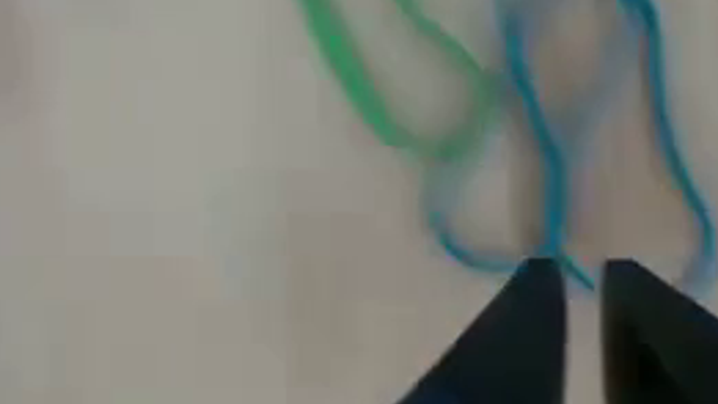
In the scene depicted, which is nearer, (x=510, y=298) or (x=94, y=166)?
(x=510, y=298)

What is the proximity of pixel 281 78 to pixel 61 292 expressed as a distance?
63mm

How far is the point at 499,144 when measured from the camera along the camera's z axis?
0.591ft

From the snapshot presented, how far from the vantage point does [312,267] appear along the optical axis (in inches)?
7.33

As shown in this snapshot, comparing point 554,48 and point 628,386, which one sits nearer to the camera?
point 628,386

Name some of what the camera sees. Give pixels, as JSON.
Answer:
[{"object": "blue band", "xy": [587, 111]}]

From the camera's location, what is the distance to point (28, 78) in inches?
7.51

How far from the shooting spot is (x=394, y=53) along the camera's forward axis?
18.2 cm

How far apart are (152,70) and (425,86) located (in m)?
0.056

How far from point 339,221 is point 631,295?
100mm

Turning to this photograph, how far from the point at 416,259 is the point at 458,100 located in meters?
0.034

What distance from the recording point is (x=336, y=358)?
0.613ft

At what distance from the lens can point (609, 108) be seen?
0.581 ft

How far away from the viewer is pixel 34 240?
0.632 feet

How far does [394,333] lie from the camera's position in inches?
7.29

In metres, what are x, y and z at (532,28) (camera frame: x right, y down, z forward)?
(0.036, -0.036, 0.178)

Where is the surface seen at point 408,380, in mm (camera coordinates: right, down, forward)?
(11, 36, 185)

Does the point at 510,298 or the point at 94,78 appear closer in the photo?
the point at 510,298
